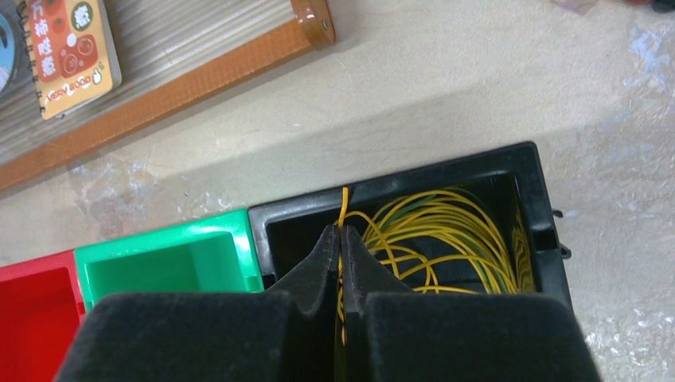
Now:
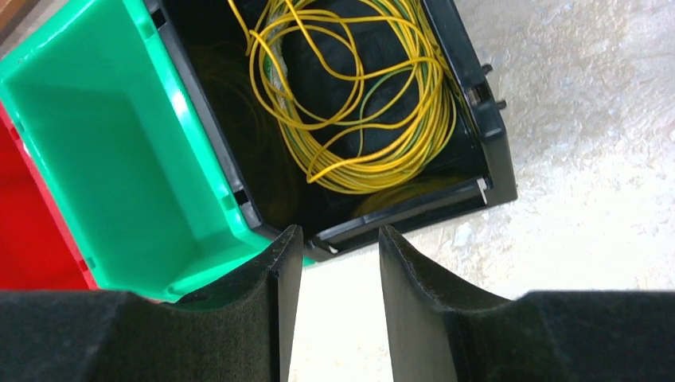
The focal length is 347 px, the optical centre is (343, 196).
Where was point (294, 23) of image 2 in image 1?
[385, 255]
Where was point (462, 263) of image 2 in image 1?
out of view
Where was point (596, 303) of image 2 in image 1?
on the gripper
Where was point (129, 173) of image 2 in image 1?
hidden
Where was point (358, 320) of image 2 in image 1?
out of view
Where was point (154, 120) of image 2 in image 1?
[212, 278]
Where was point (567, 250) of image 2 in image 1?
out of view
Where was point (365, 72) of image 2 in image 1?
hidden
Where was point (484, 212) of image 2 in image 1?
out of view
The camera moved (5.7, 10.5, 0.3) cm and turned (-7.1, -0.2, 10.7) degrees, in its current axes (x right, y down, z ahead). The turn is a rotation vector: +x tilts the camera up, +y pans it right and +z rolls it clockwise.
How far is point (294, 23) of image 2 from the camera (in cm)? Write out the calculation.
Match in image 1: (385, 255)
Lens distortion: small
Without the rotation = (385, 255) rotated by (7.1, 0.2, -10.7) degrees = (392, 203)
Disparity in y = 203 - 23 = 180 px
Pixels from centre = 203 - 196 = 7 px
Depth = (focal length * move down - pixels from centre * move ahead) / disparity = (347 * 10.5 - 7 * 0.3) / 180 = (3643.5 - 2.1) / 180 = 3641.4 / 180 = 20.2 cm
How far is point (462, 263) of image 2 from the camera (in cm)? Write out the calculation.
Match in image 1: out of view, so can't triangulate
Depth by eye: about 22.1 cm
